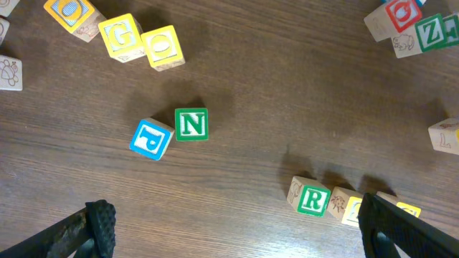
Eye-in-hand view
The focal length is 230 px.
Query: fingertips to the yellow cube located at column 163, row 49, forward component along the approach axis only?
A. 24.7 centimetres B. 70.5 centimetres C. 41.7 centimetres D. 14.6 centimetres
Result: D. 14.6 centimetres
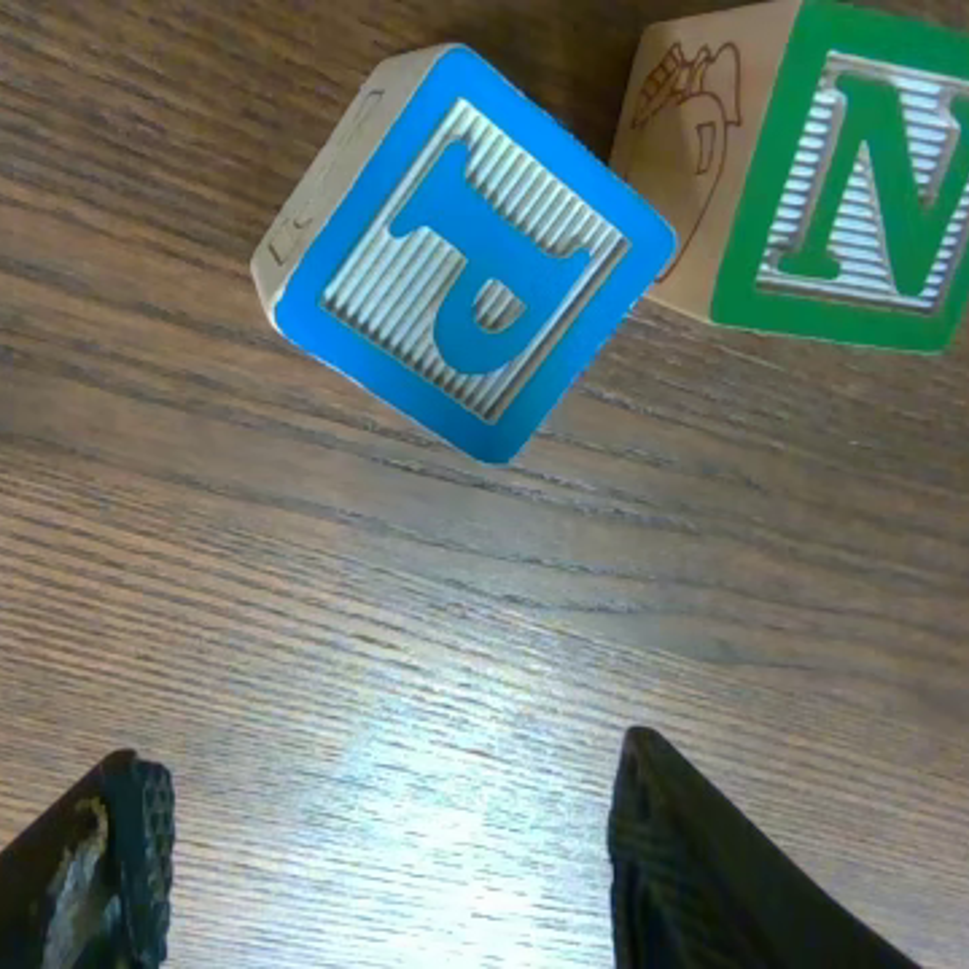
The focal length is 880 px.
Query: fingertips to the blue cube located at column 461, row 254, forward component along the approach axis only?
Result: 1.2 centimetres.
